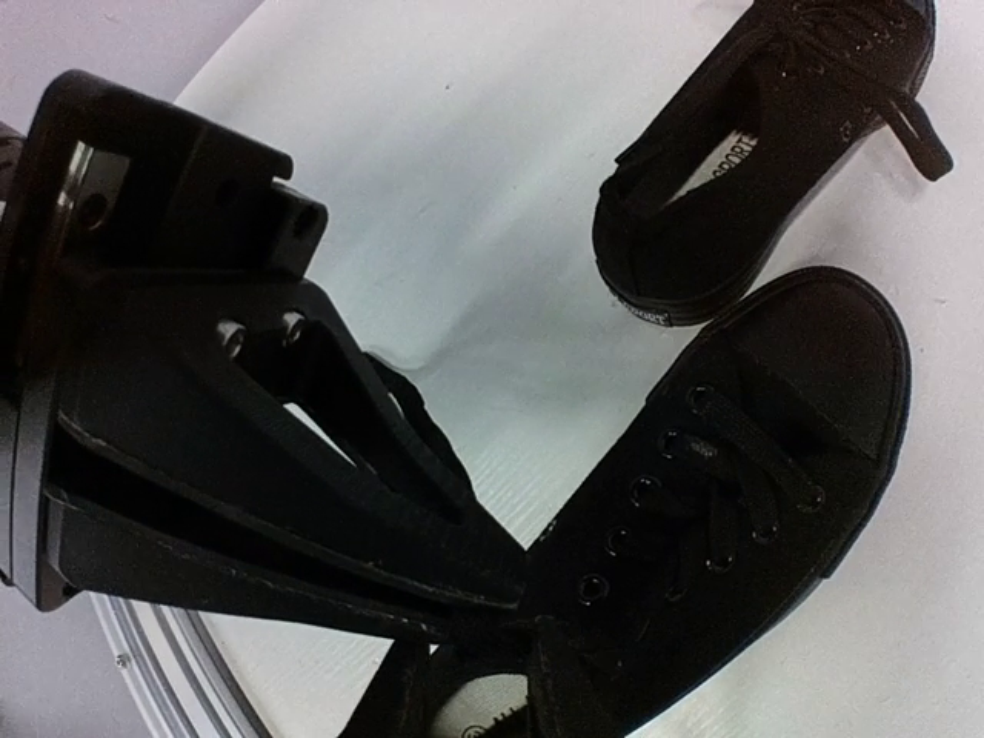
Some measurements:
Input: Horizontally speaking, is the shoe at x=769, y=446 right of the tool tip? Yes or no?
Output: Yes
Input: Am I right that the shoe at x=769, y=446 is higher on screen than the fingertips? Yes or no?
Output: Yes
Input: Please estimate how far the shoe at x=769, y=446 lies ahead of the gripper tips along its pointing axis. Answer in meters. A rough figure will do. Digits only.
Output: 0.05
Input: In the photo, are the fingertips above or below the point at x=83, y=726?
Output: Above
